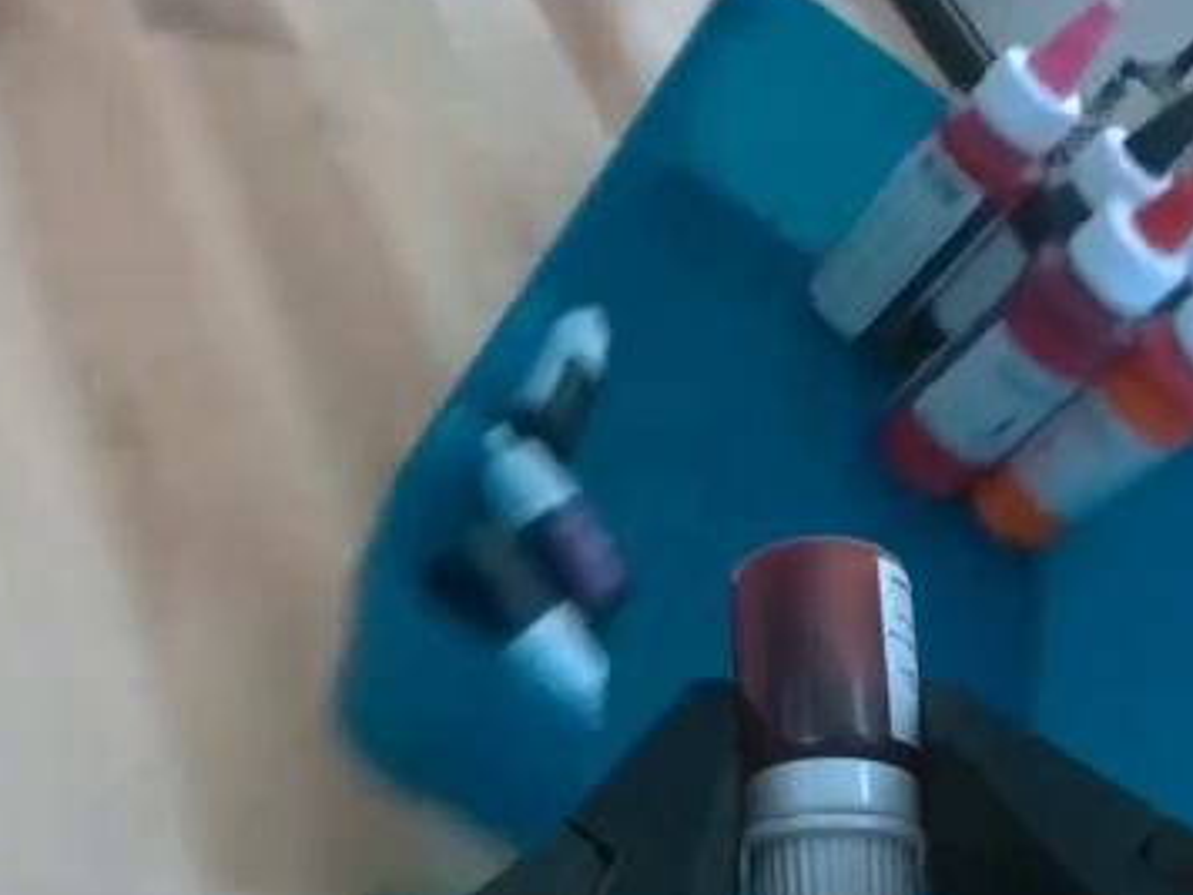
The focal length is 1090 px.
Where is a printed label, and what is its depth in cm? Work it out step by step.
Pixel: (923, 209)
Edge pixels: (822, 312), (957, 167)
Size in pixels = sqrt((957 - 822)^2 + (312 - 167)^2) = 198 px
True size: about 6.1 cm
Distance = focal length * true size / size in pixels = 1090 * 6.1 / 198 = 33.6 cm
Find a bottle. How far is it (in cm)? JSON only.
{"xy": [1167, 393], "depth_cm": 28.5}
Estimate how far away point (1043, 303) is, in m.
0.278
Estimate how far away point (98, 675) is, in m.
0.188
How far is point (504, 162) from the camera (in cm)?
31.7
